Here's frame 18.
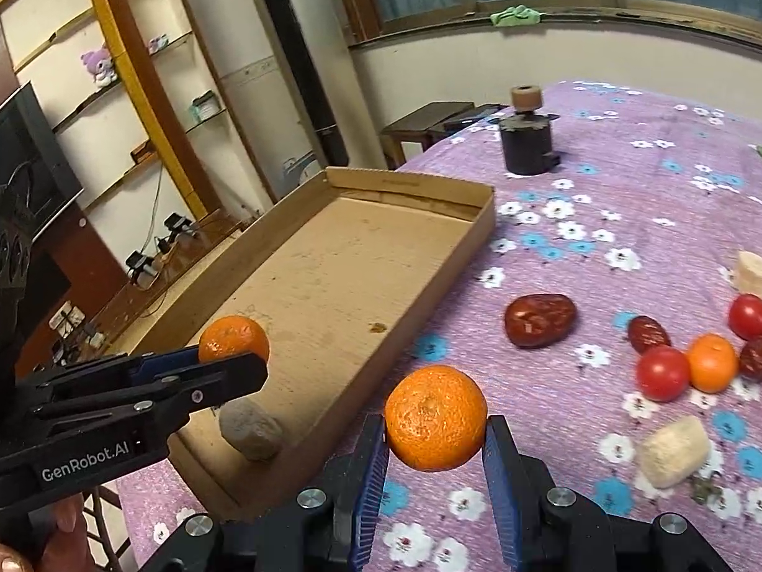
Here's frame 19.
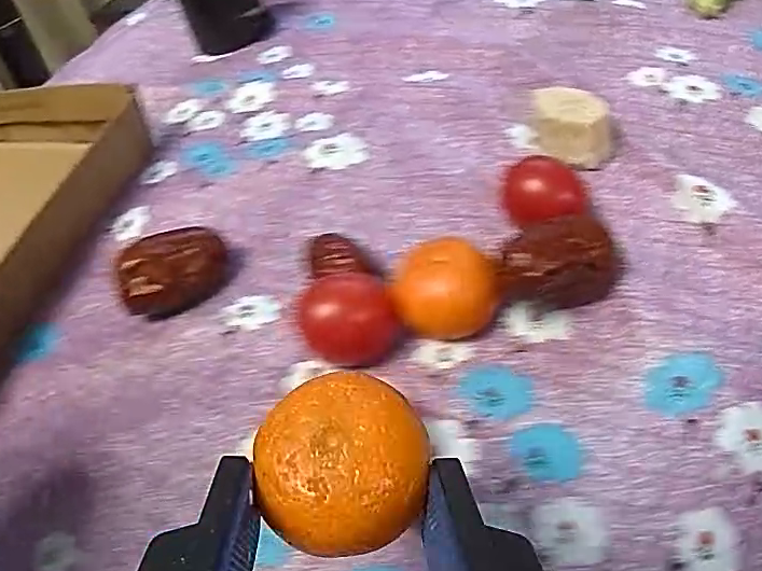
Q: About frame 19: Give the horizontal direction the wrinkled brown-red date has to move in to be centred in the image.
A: Right
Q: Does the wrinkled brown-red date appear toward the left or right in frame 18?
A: Right
